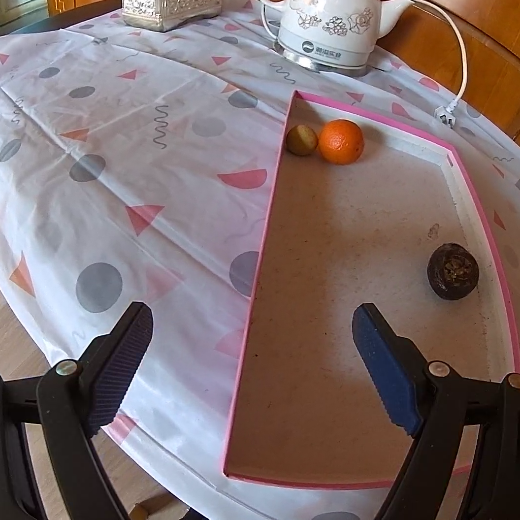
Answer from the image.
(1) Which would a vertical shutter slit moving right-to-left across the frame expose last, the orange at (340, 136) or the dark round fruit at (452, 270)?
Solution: the orange
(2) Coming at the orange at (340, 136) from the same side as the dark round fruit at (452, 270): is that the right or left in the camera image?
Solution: right
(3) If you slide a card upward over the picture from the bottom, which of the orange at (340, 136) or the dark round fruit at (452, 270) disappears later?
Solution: the orange
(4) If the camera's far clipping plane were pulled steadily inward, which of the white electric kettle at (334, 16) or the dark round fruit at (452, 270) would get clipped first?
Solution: the white electric kettle
